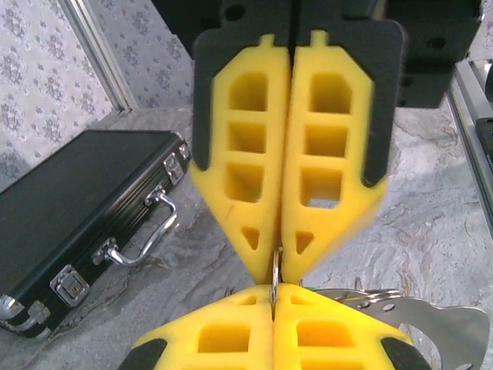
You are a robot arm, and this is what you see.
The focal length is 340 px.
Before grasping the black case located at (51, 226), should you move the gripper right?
no
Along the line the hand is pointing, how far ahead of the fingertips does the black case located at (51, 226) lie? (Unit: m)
Around 0.24m to go.
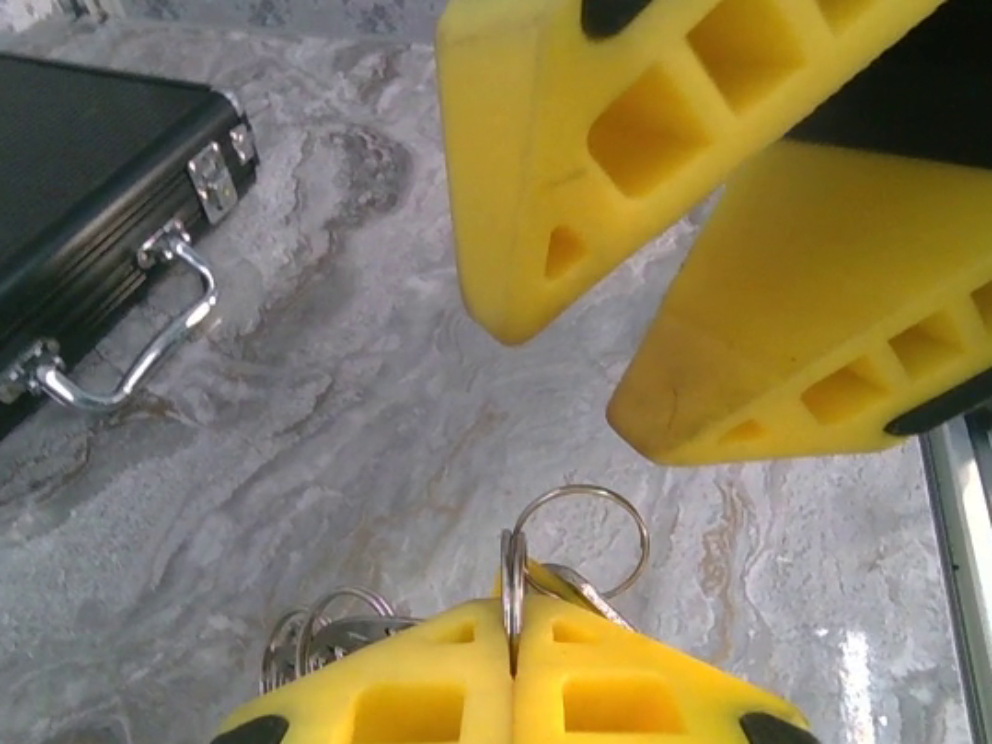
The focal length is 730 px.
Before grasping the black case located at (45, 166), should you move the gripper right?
no
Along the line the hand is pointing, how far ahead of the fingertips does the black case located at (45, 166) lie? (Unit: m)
Around 0.30m to go.
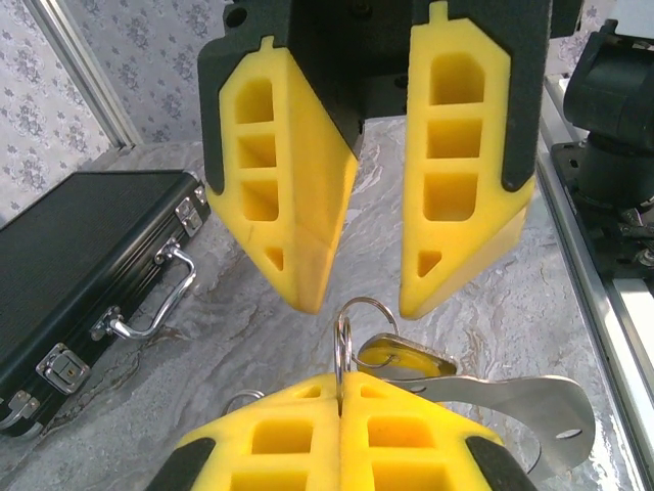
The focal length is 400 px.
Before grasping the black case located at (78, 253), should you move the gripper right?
no
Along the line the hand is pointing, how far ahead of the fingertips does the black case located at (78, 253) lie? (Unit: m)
Around 0.27m to go.
